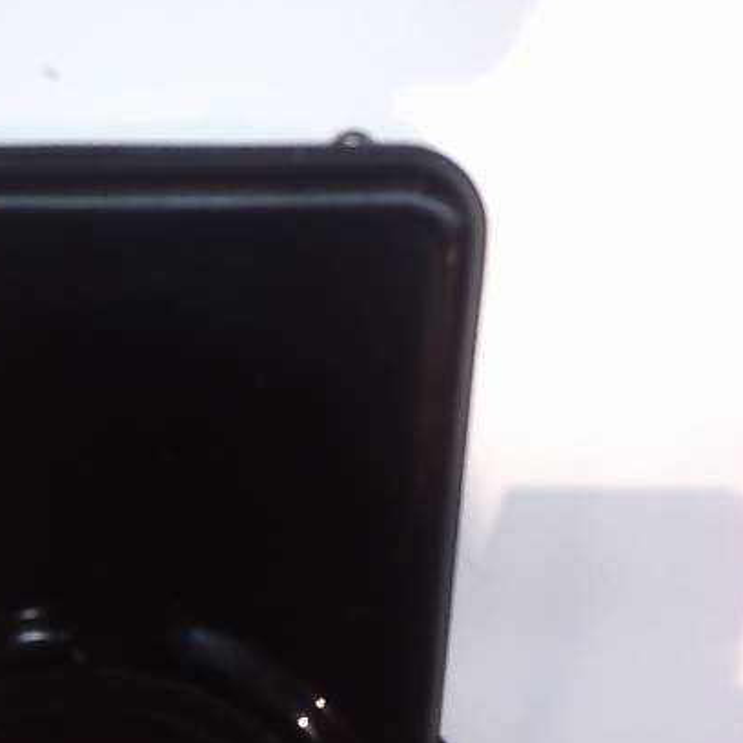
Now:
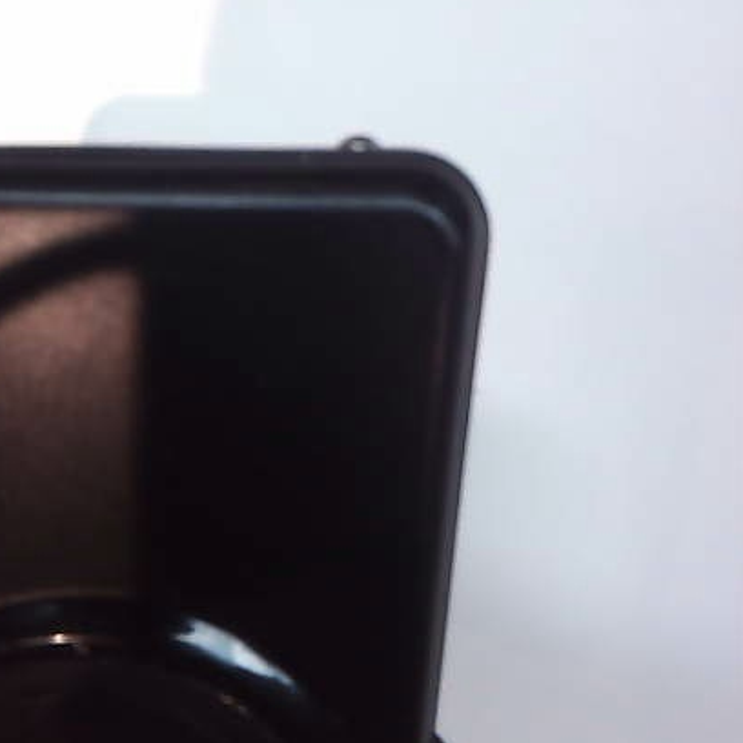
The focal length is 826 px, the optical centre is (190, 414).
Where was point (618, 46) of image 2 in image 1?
out of view
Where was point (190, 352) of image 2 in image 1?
moved
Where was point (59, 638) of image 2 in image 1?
moved
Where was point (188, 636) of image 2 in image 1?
moved
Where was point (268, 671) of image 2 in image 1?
moved
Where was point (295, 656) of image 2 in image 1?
moved
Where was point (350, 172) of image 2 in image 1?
on the gripper
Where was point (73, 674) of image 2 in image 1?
moved
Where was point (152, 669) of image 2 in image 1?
moved
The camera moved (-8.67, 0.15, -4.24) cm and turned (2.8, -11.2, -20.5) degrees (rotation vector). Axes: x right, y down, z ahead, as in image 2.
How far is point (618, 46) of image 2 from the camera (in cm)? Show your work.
In image 1: out of view, so can't triangulate
Estimated depth ≈ 12.8 cm
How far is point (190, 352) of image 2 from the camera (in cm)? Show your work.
In image 1: it moved, so can't triangulate
Estimated depth ≈ 7.1 cm
